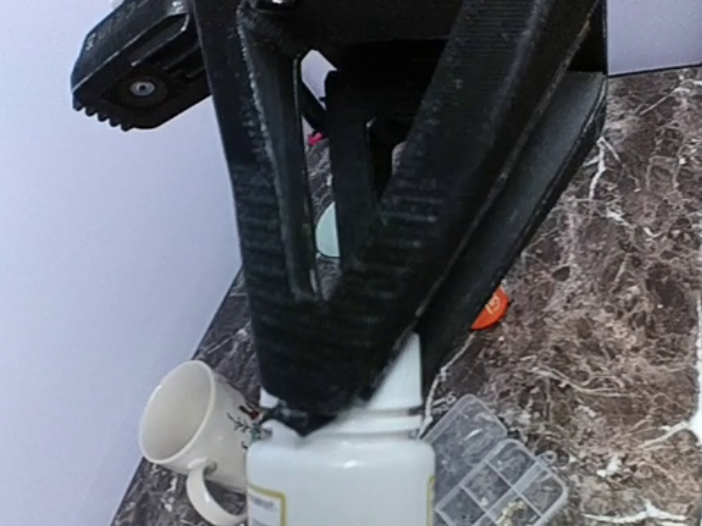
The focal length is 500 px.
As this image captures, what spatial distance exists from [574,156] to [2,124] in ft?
2.08

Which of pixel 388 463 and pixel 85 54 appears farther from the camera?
pixel 85 54

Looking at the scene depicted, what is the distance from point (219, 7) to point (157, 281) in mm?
635

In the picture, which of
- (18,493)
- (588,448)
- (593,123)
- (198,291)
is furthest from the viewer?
(198,291)

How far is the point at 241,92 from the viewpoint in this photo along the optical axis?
7.0cm

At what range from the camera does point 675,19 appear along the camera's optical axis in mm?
476

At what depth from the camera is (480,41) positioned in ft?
0.17

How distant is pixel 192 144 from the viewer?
0.70 meters

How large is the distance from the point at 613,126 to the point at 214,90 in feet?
1.71

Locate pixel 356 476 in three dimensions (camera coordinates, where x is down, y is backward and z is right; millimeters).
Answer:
(34, -75, 1)

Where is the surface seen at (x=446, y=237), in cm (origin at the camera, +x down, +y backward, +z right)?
(-0.3, -5.8, 1.1)

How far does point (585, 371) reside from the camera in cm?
34.1

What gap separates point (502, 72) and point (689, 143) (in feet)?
1.58

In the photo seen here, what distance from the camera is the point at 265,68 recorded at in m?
0.07

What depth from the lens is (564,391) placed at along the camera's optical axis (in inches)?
13.44

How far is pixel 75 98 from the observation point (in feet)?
0.41

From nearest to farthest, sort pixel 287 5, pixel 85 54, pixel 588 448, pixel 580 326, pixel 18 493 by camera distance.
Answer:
pixel 287 5, pixel 85 54, pixel 588 448, pixel 580 326, pixel 18 493

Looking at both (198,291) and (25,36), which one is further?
(198,291)

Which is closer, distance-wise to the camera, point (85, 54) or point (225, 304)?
point (85, 54)

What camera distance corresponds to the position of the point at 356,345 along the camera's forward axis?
2.46 inches

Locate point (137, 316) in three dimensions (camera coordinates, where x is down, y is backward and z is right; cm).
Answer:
(7.0, -62.4, -28.8)

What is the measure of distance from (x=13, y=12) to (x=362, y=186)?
663 mm

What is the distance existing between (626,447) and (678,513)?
6.2cm
